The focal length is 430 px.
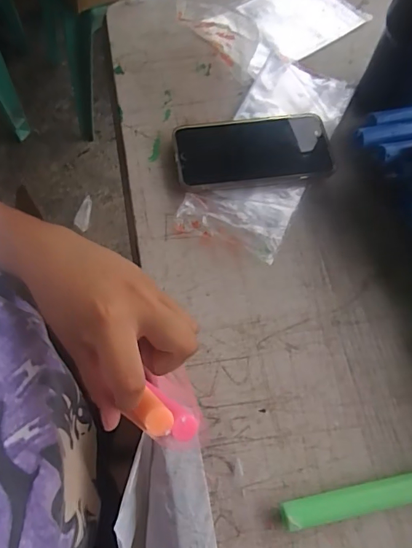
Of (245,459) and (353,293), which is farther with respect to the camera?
(353,293)

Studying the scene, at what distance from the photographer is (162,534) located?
340 mm

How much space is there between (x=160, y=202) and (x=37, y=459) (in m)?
0.27

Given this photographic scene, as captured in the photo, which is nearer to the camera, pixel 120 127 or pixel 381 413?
pixel 381 413

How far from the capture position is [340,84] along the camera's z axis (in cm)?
51.8

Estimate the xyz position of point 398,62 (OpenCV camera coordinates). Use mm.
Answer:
(180, -207, 457)

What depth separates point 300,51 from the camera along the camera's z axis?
0.54 metres

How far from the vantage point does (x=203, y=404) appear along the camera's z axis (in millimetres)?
371

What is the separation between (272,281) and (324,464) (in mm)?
158

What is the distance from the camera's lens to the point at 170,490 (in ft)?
1.13

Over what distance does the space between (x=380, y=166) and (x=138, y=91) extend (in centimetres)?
27.3

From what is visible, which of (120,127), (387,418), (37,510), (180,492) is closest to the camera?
(37,510)

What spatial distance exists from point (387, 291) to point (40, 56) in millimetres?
1438

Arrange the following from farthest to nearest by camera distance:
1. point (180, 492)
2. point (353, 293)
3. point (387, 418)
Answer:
point (353, 293)
point (387, 418)
point (180, 492)

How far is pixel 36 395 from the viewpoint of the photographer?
28.3 cm

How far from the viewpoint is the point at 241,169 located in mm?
454

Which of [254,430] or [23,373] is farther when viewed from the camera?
[254,430]

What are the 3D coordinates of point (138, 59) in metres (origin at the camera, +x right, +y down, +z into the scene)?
(-0.086, -0.259, 0.513)

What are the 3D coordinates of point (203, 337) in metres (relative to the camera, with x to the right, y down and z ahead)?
(-0.006, 0.056, 0.391)

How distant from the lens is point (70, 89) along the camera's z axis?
1421mm

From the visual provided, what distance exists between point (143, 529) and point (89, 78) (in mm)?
1400

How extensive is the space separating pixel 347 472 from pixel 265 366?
99 mm

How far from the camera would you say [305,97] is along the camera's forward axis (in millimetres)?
507
